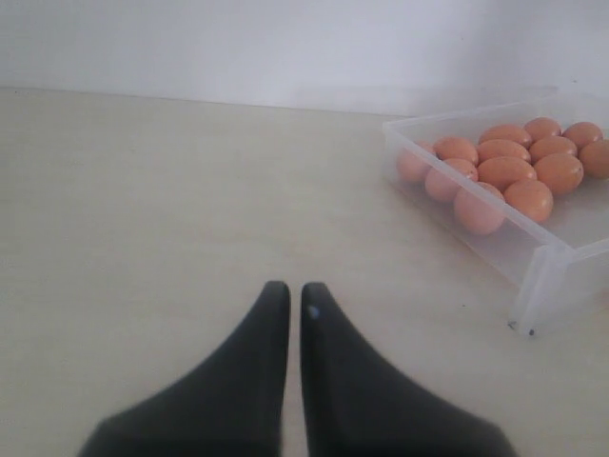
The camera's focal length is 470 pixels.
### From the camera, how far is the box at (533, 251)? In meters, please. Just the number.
0.32

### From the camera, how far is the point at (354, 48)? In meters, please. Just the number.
0.63

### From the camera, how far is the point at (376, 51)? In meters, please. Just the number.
0.63

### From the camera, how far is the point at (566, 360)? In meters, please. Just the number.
0.32

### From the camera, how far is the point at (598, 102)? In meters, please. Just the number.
0.58

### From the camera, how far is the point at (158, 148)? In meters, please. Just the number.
0.55

